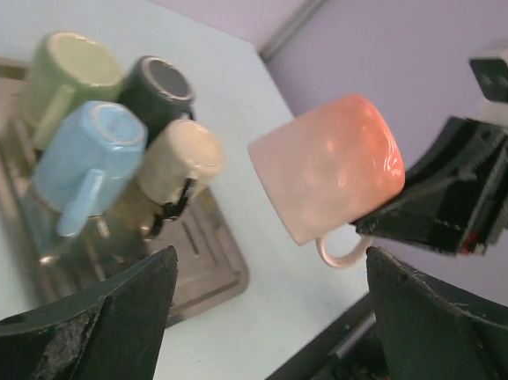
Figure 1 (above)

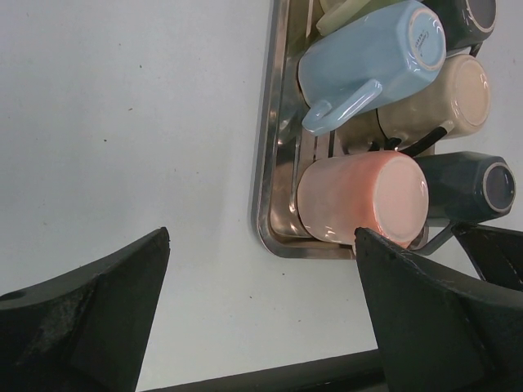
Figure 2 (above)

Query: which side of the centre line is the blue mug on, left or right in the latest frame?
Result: right
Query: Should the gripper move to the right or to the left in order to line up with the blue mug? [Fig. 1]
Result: left
